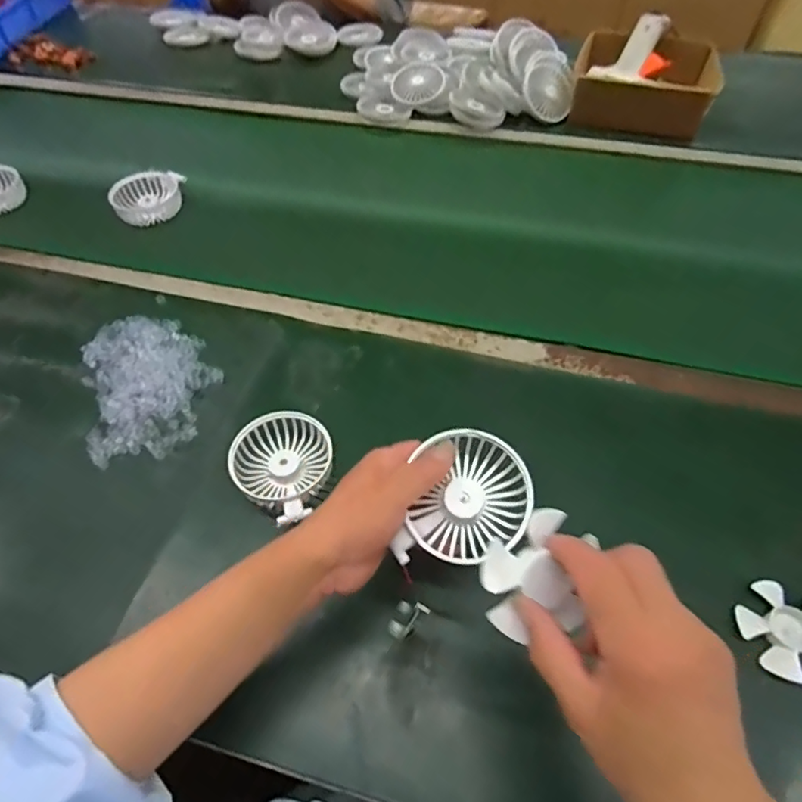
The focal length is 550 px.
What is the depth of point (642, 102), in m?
0.843
